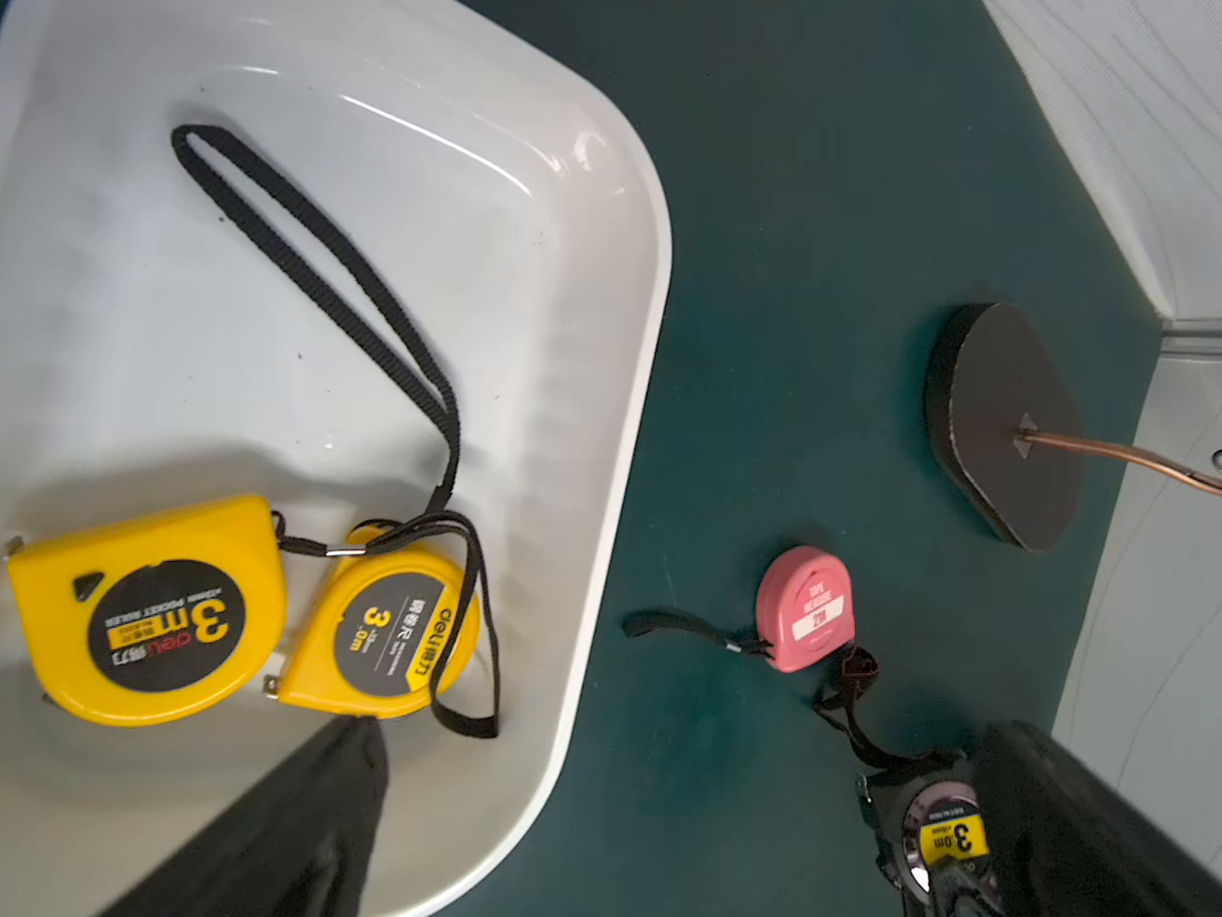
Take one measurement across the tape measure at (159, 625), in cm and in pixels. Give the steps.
Real span ≈ 5.4 cm
Opposite edges: (134, 520), (181, 717)
Span in pixels = √((181 - 134)² + (717 - 520)²) = 203 px
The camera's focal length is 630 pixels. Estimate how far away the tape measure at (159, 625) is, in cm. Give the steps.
Depth = focal length · real span / span in pixels = 630 · 5.4 / 203 = 16.8 cm
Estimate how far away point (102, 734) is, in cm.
18.8
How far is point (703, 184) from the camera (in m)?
0.294
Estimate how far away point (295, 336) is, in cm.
20.7
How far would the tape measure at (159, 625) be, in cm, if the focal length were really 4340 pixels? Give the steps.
Depth = focal length · real span / span in pixels = 4340 · 5.4 / 203 = 115.4 cm
